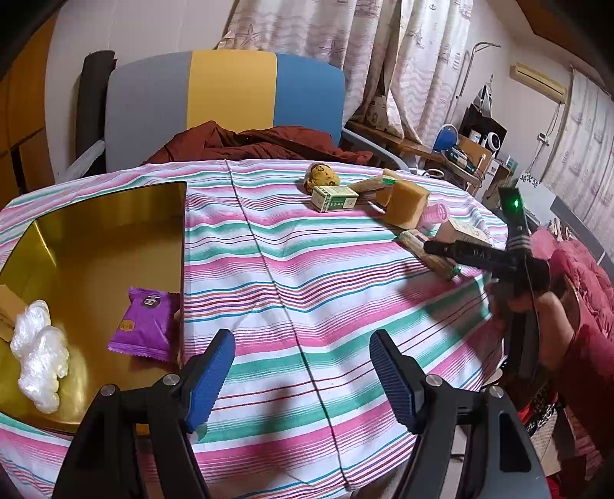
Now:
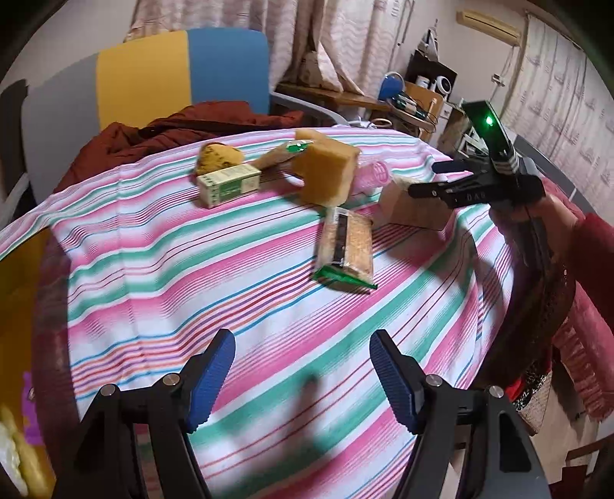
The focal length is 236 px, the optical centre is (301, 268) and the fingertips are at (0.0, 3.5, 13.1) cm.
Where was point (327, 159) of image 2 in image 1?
[408, 193]
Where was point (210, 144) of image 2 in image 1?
[320, 164]
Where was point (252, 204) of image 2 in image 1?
[350, 217]
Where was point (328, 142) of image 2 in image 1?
[407, 182]
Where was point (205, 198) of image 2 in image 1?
[318, 204]
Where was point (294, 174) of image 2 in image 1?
[377, 203]
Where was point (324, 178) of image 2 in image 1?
[405, 206]
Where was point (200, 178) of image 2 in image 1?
[317, 188]
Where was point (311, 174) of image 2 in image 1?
[394, 202]
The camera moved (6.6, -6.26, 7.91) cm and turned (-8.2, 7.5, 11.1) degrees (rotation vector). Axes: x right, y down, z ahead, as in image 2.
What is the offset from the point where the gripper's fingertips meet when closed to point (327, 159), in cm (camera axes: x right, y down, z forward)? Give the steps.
Match in image 1: (408, 193)
Lens distortion: too large to triangulate
Depth by eye ≈ 23.7 cm
Right of the camera ≈ 2.9 cm
Down from the camera ≈ -11.8 cm
Offset = (right, down, depth) − fingertips = (2.9, -11.8, 23.7) − (0.0, 3.5, 13.1) = (2.9, -15.3, 10.6) cm
Would the fingertips close on that exact spot? no
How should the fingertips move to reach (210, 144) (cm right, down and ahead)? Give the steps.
Match in image 1: (320, 164)
Lens distortion: too large to triangulate
Depth by eye ≈ 26.2 cm
Right of the camera ≈ -11.9 cm
Down from the camera ≈ -16.2 cm
Offset = (right, down, depth) − fingertips = (-11.9, -16.2, 26.2) − (0.0, 3.5, 13.1) = (-11.9, -19.7, 13.1) cm
Would the fingertips close on that exact spot? no
